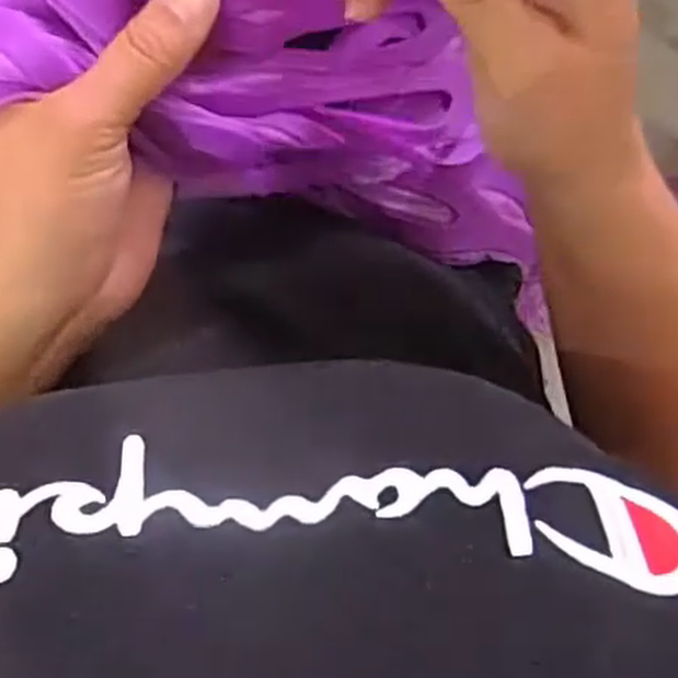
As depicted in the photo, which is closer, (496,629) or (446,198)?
(496,629)

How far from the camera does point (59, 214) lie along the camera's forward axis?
10.05 inches

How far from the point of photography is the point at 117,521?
20.6 cm

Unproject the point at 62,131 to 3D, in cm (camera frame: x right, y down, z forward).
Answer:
(-8.2, -6.1, 25.3)

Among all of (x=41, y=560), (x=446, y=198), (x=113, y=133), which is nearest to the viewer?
(x=41, y=560)

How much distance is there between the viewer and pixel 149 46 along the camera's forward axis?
25.7 centimetres

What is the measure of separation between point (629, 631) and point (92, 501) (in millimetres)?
131

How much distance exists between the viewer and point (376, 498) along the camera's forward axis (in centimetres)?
21.9

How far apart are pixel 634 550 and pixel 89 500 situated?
136mm

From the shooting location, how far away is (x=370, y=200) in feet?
1.30

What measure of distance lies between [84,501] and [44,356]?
92 mm

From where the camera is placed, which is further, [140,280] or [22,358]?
[140,280]

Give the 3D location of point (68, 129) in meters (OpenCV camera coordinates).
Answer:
(-0.080, -0.062, 0.253)

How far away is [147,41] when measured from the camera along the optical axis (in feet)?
0.84

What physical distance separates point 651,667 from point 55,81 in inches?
8.91

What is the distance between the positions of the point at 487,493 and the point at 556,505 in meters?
0.02

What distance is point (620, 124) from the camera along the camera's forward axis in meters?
0.28

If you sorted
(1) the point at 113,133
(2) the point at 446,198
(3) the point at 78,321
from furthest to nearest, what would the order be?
(2) the point at 446,198 > (3) the point at 78,321 > (1) the point at 113,133

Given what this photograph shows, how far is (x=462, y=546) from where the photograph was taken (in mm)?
215

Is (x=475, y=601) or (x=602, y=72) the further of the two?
(x=602, y=72)

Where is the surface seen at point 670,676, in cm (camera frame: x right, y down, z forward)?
(7.6, 7.7, 20.9)

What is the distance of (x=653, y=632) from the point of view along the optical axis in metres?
0.21
